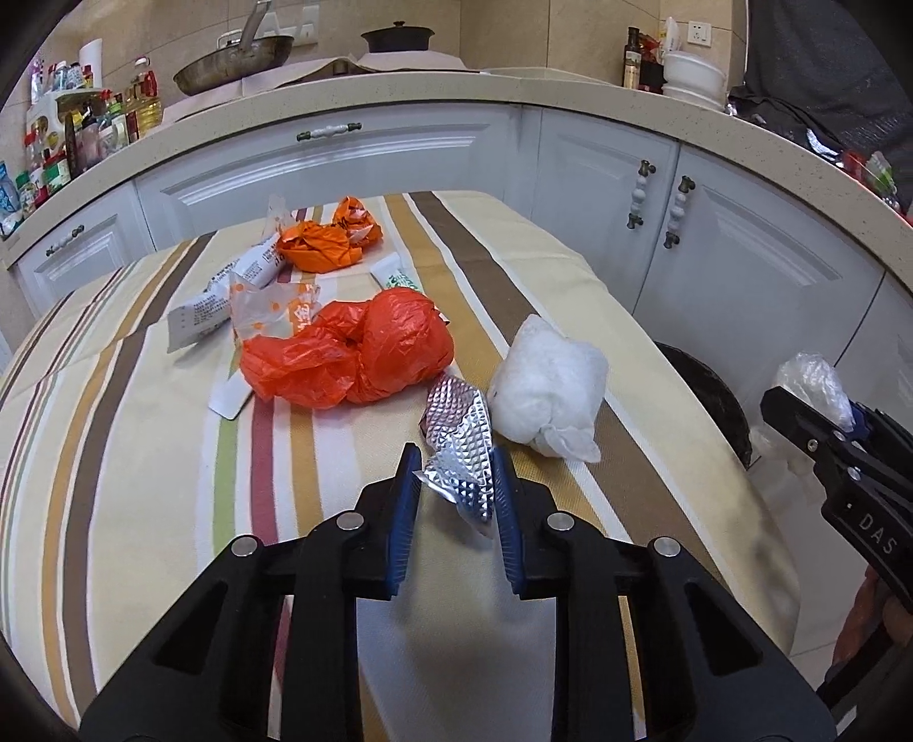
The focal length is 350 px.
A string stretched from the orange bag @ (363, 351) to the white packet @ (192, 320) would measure 127 mm.
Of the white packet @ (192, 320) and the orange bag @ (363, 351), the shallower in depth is the orange bag.
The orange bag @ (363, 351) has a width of 46 mm.
